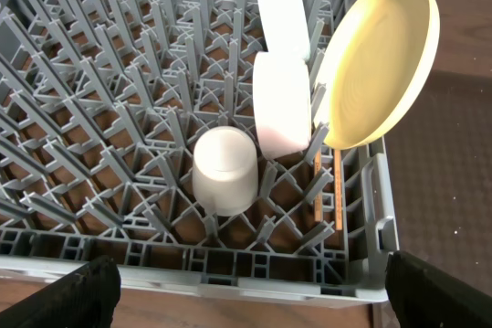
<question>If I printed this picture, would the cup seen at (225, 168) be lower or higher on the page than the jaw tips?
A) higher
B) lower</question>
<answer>A</answer>
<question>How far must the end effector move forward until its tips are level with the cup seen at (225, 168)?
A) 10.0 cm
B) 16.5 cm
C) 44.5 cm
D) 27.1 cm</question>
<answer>B</answer>
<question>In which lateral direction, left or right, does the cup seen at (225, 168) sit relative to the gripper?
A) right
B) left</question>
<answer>B</answer>
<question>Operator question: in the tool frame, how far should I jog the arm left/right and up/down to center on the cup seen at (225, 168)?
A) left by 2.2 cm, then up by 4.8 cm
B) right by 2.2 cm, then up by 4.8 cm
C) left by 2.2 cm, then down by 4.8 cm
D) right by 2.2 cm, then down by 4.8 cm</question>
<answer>C</answer>
